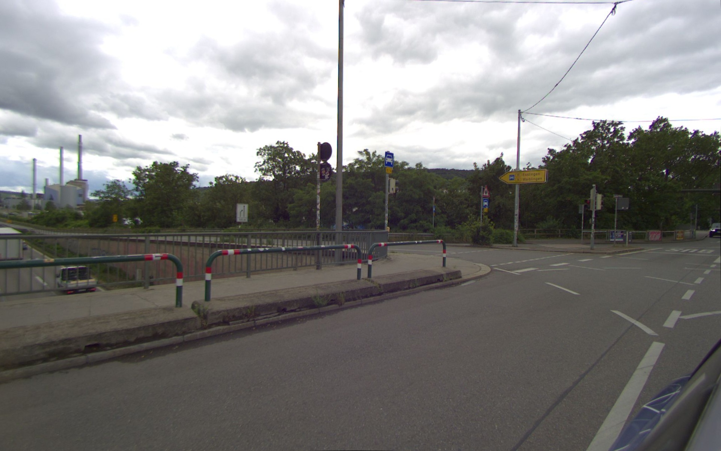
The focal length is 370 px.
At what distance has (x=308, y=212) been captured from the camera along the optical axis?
40.8 metres

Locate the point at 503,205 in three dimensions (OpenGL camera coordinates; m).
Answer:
(13.43, 1.42, -33.93)

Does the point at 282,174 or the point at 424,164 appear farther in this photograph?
the point at 282,174

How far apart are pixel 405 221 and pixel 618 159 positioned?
24160 mm

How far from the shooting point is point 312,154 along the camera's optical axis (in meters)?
51.4

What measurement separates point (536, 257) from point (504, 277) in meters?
7.26

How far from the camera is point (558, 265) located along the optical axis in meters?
12.9

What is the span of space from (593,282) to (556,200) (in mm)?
29742

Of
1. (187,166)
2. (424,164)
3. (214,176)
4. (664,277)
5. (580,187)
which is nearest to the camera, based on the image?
(664,277)

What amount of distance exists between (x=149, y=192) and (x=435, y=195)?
51.3 m

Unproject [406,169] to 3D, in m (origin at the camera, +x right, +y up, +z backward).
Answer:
(5.19, 5.02, -37.69)

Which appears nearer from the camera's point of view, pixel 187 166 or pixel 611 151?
pixel 611 151

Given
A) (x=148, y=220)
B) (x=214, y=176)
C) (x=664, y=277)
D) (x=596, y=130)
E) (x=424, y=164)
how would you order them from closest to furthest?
(x=664, y=277) < (x=424, y=164) < (x=596, y=130) < (x=214, y=176) < (x=148, y=220)

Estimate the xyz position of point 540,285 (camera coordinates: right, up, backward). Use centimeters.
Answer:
(430, -145, -869)

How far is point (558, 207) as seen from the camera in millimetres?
39009

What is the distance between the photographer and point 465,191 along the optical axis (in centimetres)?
3558

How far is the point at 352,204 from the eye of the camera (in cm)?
3672

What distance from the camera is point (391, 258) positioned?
13308 millimetres

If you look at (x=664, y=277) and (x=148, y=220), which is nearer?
(x=664, y=277)

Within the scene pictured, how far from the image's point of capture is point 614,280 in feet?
31.7

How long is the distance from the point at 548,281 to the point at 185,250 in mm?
27901

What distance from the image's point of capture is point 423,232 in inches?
1257

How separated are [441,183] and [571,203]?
41.8 feet
